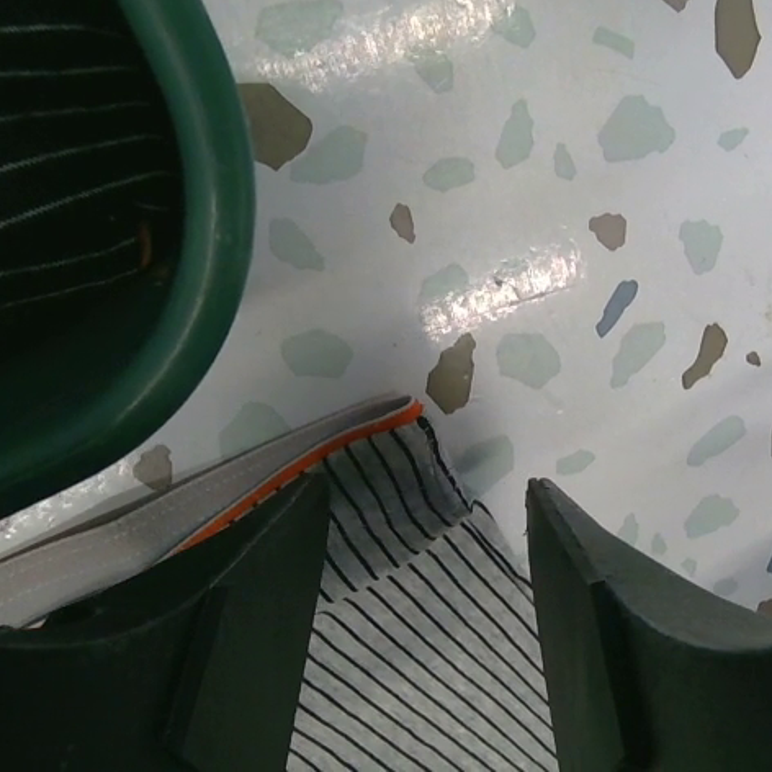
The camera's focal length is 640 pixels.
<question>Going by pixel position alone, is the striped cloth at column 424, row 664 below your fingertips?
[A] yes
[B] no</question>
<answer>A</answer>
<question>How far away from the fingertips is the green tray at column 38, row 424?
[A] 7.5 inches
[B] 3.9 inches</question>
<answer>B</answer>
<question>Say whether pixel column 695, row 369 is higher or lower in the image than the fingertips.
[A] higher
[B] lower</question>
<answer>A</answer>
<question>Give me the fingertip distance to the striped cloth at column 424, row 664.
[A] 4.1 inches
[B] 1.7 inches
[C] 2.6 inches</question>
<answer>C</answer>
